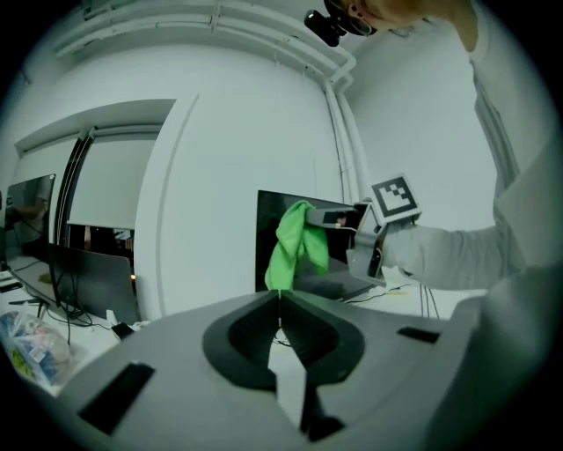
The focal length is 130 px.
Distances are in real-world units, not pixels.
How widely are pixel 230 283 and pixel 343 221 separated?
49.6 cm

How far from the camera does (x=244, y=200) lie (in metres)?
0.57

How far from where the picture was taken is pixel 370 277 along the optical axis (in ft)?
0.55

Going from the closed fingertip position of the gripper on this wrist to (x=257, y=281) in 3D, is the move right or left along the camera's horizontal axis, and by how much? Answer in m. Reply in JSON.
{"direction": "left", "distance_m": 0.070}

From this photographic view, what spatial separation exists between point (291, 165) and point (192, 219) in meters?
0.57

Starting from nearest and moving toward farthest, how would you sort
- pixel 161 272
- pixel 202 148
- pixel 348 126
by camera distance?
1. pixel 161 272
2. pixel 202 148
3. pixel 348 126

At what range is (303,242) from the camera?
25.5 centimetres

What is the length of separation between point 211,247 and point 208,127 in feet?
1.90

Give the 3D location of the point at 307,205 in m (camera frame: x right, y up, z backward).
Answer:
(0.051, 0.038, -0.251)

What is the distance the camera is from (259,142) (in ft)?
2.07

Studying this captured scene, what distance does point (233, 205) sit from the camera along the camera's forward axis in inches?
21.52

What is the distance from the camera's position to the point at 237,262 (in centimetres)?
52.7

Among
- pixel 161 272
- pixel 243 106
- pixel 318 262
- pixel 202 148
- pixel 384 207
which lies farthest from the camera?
pixel 243 106

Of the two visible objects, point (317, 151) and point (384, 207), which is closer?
point (384, 207)

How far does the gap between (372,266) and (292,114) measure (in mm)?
1029

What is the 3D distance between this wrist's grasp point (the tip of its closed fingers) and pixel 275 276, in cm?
17.0

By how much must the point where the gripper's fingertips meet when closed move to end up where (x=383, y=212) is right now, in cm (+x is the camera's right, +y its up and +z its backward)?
(12.8, 7.0, -3.9)

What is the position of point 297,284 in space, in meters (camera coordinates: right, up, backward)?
(0.050, -0.175, -0.374)

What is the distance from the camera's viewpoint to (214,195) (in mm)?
514

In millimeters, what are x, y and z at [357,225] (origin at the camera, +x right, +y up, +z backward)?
(119, -1, -189)

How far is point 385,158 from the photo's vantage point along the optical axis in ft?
2.72

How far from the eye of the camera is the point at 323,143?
857 mm

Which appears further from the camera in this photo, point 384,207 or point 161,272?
point 161,272

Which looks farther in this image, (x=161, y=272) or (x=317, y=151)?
(x=317, y=151)

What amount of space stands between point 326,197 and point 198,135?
2.557ft

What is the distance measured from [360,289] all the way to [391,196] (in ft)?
1.65

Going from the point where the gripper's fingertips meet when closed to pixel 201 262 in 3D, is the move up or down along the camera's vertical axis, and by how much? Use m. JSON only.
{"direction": "down", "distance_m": 0.091}
